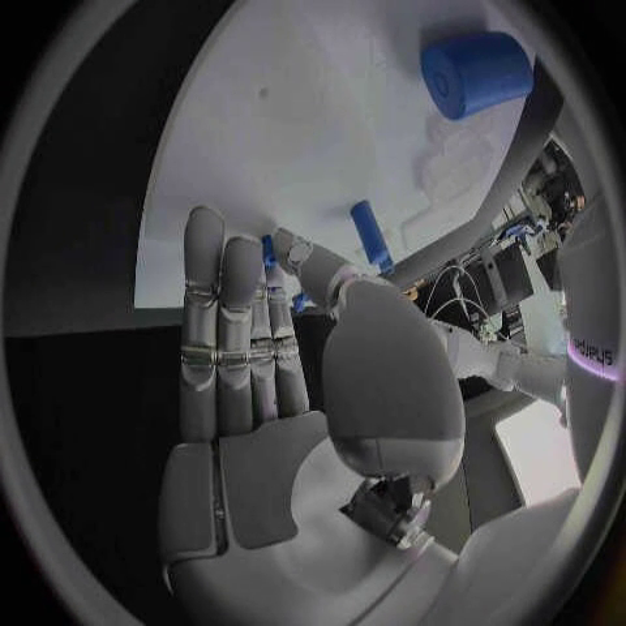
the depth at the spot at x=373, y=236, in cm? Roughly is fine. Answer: About 11 centimetres from the camera.
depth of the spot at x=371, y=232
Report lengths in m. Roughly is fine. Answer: About 0.11 metres from the camera.
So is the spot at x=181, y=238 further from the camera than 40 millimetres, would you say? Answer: Yes
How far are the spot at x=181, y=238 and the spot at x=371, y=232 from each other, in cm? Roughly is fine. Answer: Estimated: 12 centimetres.
